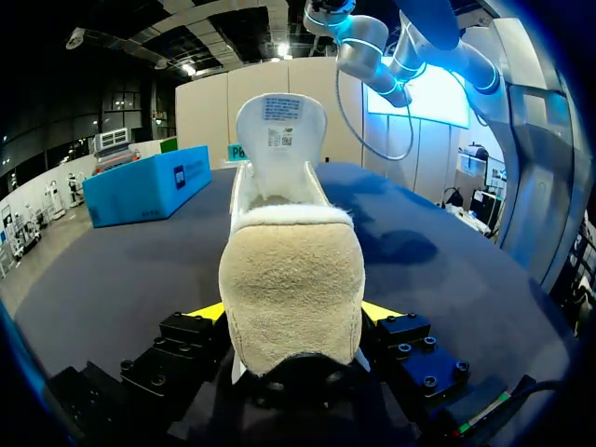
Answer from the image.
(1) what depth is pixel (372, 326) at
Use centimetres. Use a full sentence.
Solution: The distance between the lens and pixel (372, 326) is 8.4 cm.
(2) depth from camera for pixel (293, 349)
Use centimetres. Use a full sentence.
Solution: The distance from the camera to pixel (293, 349) is 6.7 cm.
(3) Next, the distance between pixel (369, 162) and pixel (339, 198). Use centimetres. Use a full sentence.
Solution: The estimated distance from pixel (339, 198) to pixel (369, 162) is 188.3 cm.
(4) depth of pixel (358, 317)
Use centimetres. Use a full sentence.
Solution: Relative to the camera, pixel (358, 317) sits at a depth of 7.8 cm.
